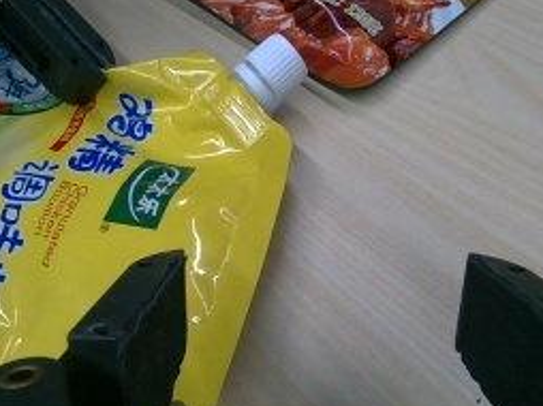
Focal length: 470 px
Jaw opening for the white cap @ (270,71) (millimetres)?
23 mm
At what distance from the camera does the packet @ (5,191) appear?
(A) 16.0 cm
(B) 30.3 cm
(A)
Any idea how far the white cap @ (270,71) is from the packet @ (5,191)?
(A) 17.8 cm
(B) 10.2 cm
(B)
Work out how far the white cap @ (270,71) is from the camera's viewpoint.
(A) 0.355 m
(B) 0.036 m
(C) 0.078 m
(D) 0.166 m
(D)
